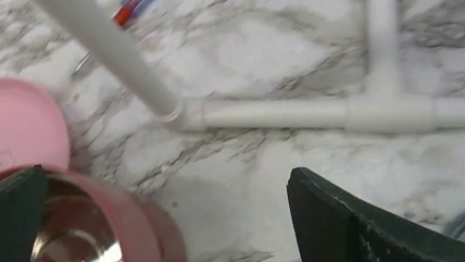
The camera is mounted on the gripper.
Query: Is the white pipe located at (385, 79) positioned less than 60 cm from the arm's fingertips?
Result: yep
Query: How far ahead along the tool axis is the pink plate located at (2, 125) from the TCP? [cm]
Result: 23.4 cm
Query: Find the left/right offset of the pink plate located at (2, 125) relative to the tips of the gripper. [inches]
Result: 7.8 in left
